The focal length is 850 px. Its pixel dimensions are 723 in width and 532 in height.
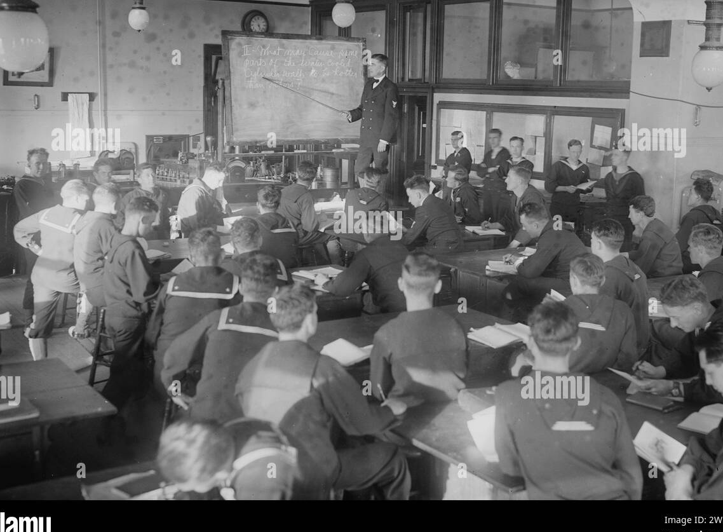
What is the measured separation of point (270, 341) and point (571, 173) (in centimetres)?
679

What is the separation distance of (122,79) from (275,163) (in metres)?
2.73

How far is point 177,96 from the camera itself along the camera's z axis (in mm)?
13584

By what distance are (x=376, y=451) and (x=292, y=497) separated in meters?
0.62

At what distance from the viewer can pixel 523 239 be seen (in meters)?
7.16

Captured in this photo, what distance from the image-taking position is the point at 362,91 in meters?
10.7

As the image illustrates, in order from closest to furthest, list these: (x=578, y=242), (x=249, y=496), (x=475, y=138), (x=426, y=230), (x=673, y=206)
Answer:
(x=249, y=496) → (x=578, y=242) → (x=426, y=230) → (x=673, y=206) → (x=475, y=138)

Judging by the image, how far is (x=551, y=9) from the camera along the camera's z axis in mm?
10466

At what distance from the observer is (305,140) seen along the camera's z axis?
10.4 metres

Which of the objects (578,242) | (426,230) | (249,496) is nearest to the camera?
(249,496)

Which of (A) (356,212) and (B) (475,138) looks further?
(B) (475,138)

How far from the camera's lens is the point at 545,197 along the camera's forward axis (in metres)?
10.5

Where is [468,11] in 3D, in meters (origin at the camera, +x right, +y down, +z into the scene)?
(1.48, -3.52, 11.65)

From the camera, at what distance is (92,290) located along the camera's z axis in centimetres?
574

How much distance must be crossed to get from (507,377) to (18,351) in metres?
3.74

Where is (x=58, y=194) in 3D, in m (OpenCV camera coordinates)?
(-3.17, -0.74, 8.87)

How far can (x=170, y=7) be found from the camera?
13.3 m

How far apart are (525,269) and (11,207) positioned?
5263 mm

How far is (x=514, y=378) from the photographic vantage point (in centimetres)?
448

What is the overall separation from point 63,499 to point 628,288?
3.38m

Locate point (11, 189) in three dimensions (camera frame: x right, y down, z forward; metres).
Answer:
(-3.55, -0.78, 8.60)

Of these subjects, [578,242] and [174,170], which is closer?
[578,242]
